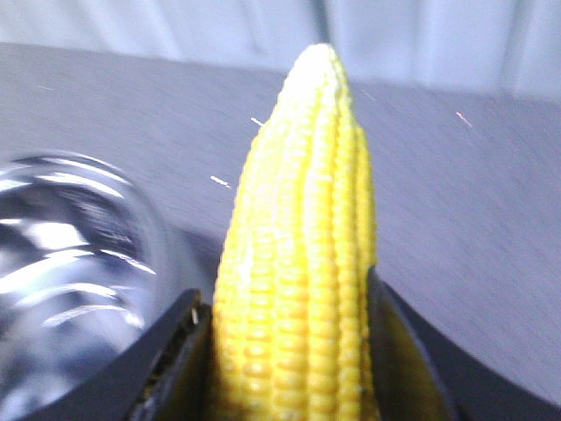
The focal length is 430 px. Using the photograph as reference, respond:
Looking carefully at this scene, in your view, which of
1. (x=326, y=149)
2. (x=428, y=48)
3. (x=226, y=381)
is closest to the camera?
(x=226, y=381)

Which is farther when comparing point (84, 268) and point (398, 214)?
point (398, 214)

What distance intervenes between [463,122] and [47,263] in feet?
1.376

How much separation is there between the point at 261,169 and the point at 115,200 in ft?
0.642

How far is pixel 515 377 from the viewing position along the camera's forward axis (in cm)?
30.0

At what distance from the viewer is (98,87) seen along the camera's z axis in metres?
0.605

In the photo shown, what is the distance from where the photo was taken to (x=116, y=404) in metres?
0.067

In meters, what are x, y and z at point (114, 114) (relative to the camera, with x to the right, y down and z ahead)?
(-0.216, -0.125, 0.561)

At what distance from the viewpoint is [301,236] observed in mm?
100

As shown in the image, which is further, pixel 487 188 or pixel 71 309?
pixel 487 188

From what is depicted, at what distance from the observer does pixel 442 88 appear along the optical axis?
501mm

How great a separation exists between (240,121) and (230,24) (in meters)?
0.138

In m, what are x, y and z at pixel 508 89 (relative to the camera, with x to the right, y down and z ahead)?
(0.248, -0.132, 0.474)

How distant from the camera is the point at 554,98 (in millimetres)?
462

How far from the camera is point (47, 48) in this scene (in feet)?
2.288

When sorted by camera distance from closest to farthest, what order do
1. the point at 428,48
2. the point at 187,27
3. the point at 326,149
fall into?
1. the point at 326,149
2. the point at 428,48
3. the point at 187,27

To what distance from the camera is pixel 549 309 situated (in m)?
0.325

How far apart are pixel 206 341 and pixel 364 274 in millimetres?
41

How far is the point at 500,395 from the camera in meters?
0.067

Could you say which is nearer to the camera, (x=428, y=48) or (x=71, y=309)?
(x=71, y=309)

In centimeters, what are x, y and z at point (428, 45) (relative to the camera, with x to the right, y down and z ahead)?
(16.2, -18.0, 47.4)

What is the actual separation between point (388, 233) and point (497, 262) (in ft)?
0.286

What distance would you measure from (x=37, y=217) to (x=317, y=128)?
290 millimetres
